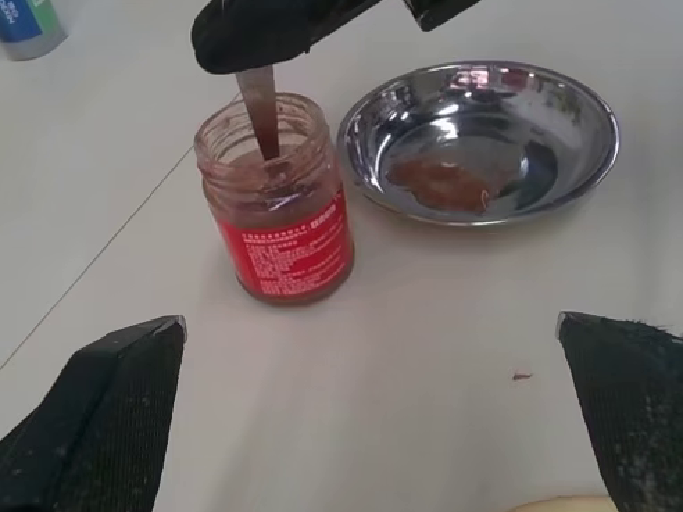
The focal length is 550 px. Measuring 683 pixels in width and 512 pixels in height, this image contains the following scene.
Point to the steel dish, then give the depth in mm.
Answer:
(481,142), 315 mm

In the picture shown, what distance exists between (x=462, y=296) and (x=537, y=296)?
0.032 meters

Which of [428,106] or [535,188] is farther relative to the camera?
[428,106]

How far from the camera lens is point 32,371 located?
0.248 meters

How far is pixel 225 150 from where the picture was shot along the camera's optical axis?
218mm

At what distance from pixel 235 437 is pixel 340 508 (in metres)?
0.051

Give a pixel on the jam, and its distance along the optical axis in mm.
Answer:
(278, 194), 206 mm

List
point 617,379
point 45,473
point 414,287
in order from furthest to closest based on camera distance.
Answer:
1. point 414,287
2. point 617,379
3. point 45,473

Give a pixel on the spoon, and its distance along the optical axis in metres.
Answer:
(261, 125), 0.218 metres

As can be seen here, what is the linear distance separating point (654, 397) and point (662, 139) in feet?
0.901

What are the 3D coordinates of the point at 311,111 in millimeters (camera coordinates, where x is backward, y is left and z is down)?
(-218, 12, -57)

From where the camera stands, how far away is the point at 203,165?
0.682 ft

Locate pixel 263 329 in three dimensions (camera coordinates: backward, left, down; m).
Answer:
(-0.249, 0.036, 0.034)

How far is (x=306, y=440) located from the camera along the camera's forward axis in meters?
0.208

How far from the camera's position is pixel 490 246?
0.264m

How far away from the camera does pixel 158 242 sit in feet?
0.980

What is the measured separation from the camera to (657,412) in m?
0.073

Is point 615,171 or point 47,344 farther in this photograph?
point 615,171

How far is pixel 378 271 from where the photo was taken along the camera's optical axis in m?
0.263
